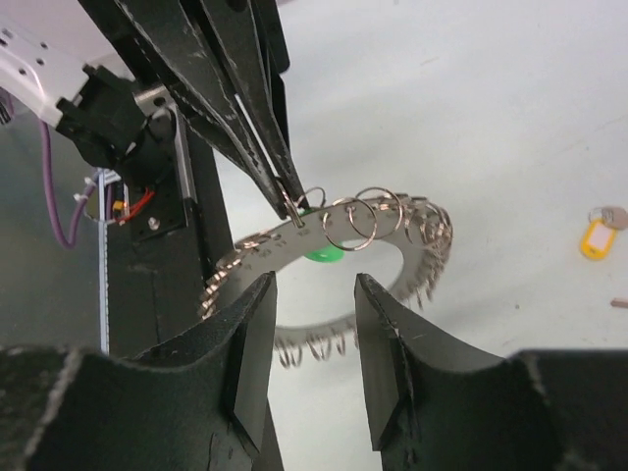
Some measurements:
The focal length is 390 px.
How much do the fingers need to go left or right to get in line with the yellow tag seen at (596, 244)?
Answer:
Looks like 259mm right.
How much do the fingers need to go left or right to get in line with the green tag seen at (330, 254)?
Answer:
Looks like 7mm right.
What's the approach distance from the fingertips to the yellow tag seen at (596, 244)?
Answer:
The yellow tag seen at (596, 244): 136mm.
